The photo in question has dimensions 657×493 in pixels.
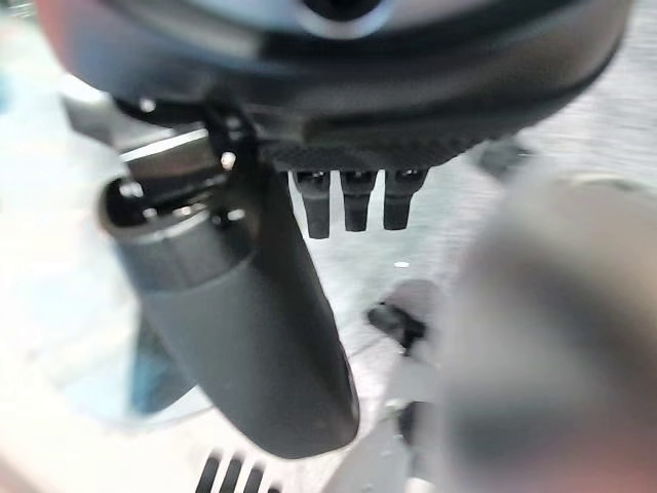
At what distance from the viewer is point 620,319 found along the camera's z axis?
2.56 inches

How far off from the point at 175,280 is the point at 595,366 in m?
0.092

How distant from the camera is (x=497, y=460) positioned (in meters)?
0.074

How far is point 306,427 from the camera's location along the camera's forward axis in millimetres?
95

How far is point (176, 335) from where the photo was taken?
2.75 inches

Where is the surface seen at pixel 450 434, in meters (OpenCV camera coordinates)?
(0.035, 0.050, 0.085)

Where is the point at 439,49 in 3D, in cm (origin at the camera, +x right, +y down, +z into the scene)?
(1.7, -3.1, 4.6)

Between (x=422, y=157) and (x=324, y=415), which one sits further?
(x=324, y=415)

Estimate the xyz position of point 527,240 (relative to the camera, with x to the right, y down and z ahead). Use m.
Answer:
(0.058, -0.004, 0.089)

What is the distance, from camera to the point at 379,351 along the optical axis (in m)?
0.653

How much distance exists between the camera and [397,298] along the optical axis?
616mm

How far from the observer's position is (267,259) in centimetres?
6.5

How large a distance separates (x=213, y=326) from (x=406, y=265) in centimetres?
55.8

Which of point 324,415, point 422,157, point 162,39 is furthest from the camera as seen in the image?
point 324,415

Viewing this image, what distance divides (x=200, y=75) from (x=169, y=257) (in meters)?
0.032

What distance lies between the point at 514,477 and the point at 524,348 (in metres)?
0.029

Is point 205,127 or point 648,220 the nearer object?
point 205,127

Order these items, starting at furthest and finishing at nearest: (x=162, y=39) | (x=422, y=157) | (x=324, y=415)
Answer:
(x=324, y=415), (x=422, y=157), (x=162, y=39)

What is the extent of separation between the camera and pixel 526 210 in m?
0.100

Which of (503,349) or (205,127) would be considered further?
(503,349)

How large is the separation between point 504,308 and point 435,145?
4.5 centimetres

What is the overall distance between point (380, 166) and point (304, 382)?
0.196 feet

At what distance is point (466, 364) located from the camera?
0.085 m
